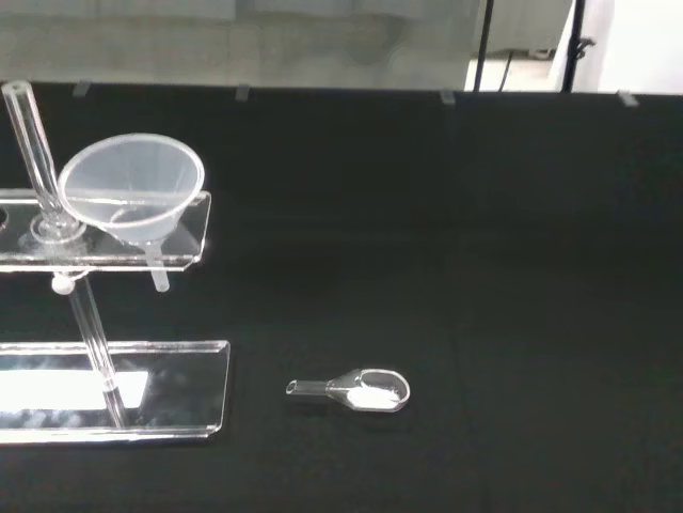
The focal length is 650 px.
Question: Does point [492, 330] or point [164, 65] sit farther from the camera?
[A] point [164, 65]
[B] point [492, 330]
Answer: [A] point [164, 65]

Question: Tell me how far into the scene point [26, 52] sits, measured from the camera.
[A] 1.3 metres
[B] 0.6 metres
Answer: [A] 1.3 metres

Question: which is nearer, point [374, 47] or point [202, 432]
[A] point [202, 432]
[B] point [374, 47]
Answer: [A] point [202, 432]

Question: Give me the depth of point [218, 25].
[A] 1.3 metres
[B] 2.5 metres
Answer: [A] 1.3 metres

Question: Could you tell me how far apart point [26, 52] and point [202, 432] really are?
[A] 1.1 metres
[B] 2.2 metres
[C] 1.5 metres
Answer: [A] 1.1 metres

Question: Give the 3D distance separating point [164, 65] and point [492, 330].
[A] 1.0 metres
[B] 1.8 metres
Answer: [A] 1.0 metres

